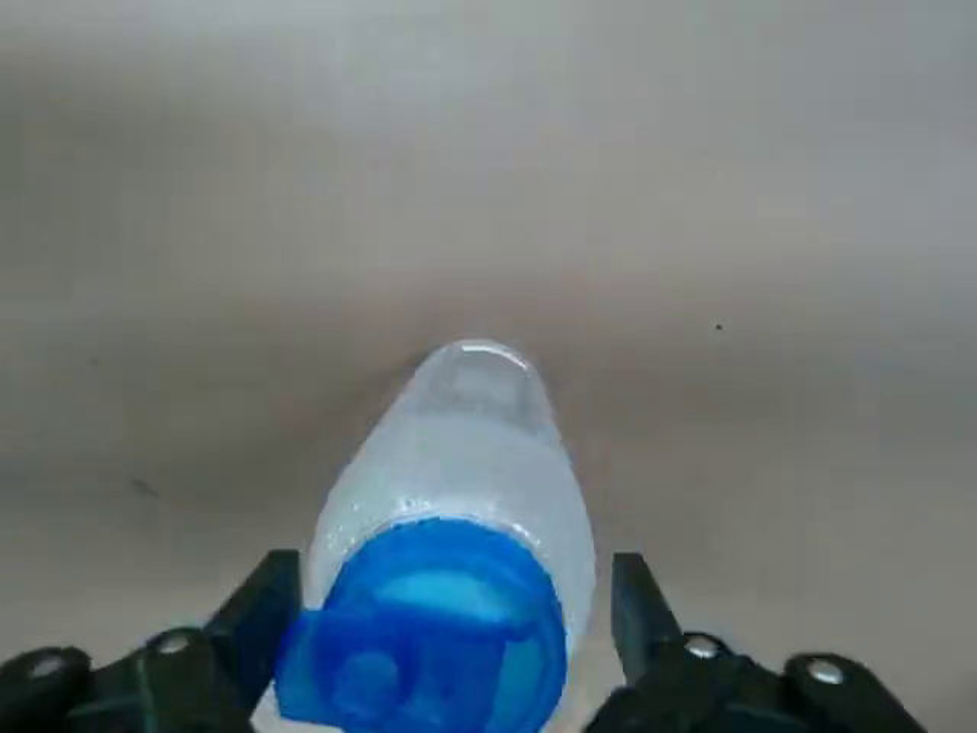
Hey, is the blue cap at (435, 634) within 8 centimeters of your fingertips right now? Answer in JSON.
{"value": true}
